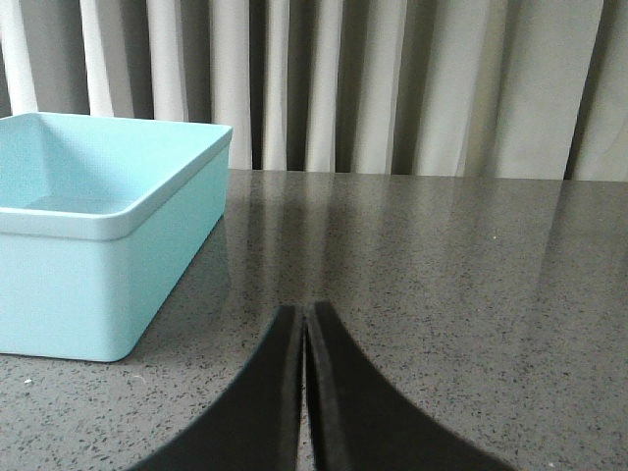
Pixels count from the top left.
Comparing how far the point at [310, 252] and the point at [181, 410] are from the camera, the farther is the point at [310, 252].
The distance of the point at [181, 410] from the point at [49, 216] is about 12.9 cm.
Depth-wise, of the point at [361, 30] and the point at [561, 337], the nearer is the point at [561, 337].
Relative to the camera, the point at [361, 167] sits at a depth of 79.3 cm.
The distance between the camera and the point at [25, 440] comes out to 24.9 cm.
